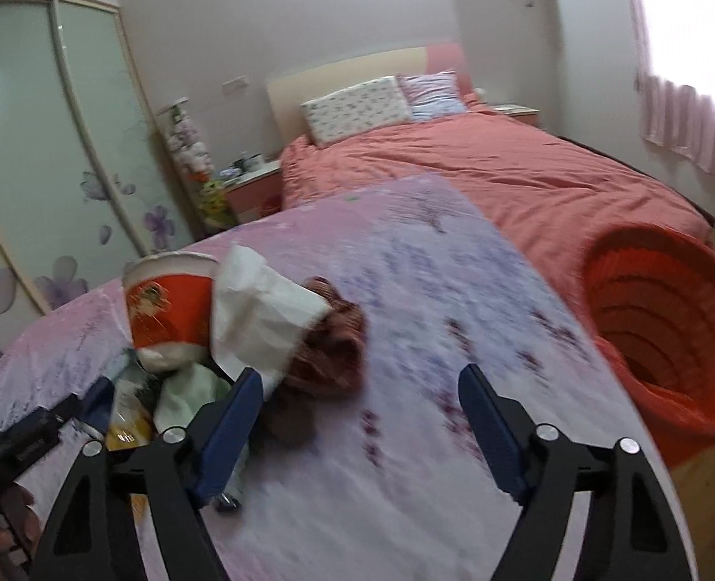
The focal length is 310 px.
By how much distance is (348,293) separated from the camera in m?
0.298

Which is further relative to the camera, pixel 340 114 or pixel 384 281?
pixel 340 114

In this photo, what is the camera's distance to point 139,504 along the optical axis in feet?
0.517

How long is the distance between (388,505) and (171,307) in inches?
8.42

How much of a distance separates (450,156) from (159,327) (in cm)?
135.7

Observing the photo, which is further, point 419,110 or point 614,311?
point 419,110

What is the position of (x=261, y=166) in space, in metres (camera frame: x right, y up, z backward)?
(-0.669, 0.854, -1.987)

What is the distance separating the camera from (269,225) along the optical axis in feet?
1.515

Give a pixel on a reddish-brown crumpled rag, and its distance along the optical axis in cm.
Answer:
(332, 355), 22.5 cm

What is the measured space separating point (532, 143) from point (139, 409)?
5.373 feet

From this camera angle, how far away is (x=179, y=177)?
2059mm

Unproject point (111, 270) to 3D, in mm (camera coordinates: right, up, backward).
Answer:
(-1208, 94, -1191)

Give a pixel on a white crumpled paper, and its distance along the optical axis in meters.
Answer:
(260, 315), 0.206 meters

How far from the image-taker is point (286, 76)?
1.798 meters

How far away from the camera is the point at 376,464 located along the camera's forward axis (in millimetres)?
171

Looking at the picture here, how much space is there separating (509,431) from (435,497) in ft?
0.347

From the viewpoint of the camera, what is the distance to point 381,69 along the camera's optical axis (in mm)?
1808

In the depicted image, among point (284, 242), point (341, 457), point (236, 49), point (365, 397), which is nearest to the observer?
point (341, 457)

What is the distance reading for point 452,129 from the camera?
62.51 inches
